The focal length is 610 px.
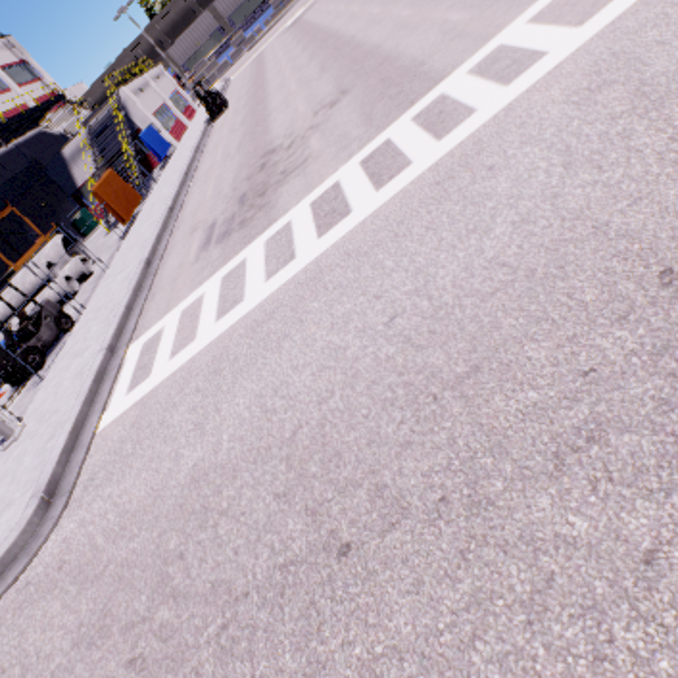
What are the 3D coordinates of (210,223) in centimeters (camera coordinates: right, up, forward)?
(-334, 294, 1534)

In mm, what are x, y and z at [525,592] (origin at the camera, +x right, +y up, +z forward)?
(924, -1291, 3281)

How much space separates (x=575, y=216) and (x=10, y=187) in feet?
114

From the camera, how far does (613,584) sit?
10.0 ft

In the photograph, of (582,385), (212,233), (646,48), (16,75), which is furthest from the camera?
(16,75)

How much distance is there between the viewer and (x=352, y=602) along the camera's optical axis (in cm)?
392

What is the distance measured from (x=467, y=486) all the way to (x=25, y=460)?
906cm

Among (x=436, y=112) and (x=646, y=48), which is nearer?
(x=646, y=48)

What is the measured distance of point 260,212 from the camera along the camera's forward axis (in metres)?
12.7

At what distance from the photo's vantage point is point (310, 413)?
5819 millimetres

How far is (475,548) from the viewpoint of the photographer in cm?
365

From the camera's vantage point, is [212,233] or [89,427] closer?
[89,427]

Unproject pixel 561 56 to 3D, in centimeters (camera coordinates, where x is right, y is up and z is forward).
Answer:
(266, 345, 790)

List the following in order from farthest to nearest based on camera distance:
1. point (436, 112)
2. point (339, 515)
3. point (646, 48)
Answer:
point (436, 112)
point (646, 48)
point (339, 515)

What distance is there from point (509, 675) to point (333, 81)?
17.2 metres

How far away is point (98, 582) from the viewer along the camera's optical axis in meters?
6.14

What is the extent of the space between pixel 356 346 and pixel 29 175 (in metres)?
36.1

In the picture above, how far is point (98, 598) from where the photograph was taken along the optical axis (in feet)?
19.4

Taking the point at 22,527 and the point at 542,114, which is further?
the point at 22,527

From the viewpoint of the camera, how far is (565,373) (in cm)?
417

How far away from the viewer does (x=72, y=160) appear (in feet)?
130

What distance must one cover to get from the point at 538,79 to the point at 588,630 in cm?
677

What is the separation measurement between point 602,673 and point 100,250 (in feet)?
93.7
